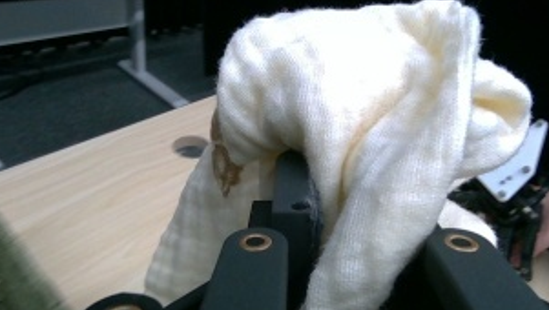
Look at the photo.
Input: I need the actual distance from the spot at pixel (236, 123) to the spot at pixel (460, 101), not the on-screen one. Answer in inches.
Output: 2.2
Input: What's the camera's distance to the spot at pixel (378, 51)? Answer in inches.
Output: 3.5
Input: Report the depth value at the spot at pixel (435, 259). Answer in inches.
Output: 2.7
Input: Depth to the spot at pixel (460, 101), please. Answer in inches.
Output: 2.9
